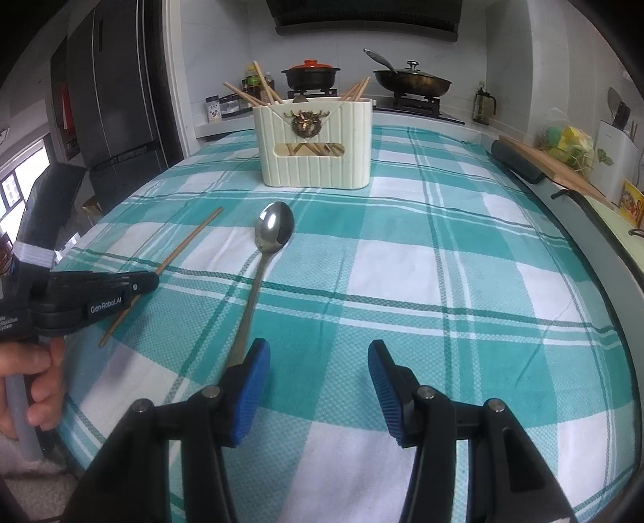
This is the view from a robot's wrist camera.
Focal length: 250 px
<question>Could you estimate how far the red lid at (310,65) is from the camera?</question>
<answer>28.2 in</answer>
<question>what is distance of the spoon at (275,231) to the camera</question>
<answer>9.2 in</answer>
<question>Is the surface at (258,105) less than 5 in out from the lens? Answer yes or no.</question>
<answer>no</answer>
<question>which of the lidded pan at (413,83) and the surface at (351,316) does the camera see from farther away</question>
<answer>the lidded pan at (413,83)</answer>
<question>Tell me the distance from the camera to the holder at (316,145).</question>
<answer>11.4 in</answer>
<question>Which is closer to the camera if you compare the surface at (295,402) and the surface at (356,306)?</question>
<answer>the surface at (295,402)</answer>
